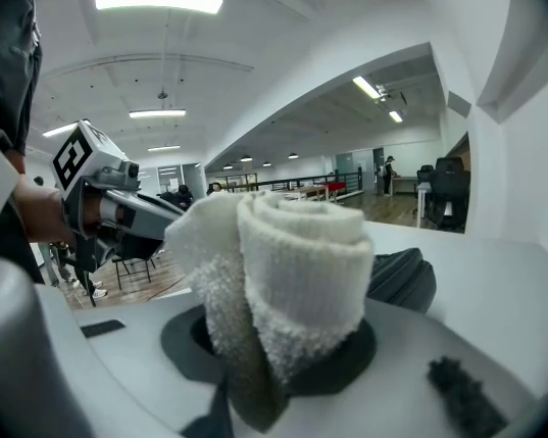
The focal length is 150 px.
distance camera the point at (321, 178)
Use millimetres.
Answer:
4465 millimetres
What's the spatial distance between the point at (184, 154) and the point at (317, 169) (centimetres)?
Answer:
508.7 centimetres
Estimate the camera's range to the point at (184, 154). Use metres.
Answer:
5.200 metres
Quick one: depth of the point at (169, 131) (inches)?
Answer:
187.1 inches
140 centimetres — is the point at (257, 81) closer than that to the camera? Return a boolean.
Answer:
false
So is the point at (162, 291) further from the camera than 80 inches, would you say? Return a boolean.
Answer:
false
